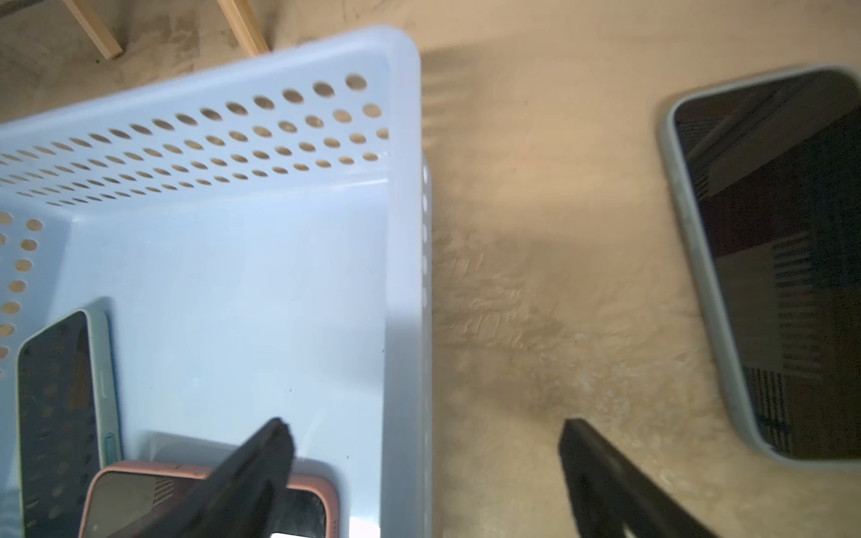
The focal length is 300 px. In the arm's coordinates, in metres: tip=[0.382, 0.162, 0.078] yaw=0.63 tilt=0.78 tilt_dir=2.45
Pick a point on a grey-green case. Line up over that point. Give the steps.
Grey-green case: at (783, 260)
Going straight down, the gripper lands at: (427, 439)
Gap right in the picture ≈ 0.141 m
Gap up in the picture ≈ 0.061 m
Picture right, in the arm's axes = (cos(yaw), sin(yaw)) = (cos(0.63), sin(0.63)) = (0.808, 0.589)
Picture up, in the arm's axes = (-sin(yaw), cos(yaw)) = (-0.589, 0.808)
Move = gap right * picture right + gap up * picture up = 0.141 * (0.808, 0.589) + 0.061 * (-0.589, 0.808) = (0.078, 0.132) m
Target = tip + move = (0.382, 0.162) + (0.078, 0.132) = (0.460, 0.294) m
Length of the move = sqrt(0.078^2 + 0.132^2) = 0.153 m
Lined up before moving (within 0.02 m)? 0.153 >= 0.02, so no
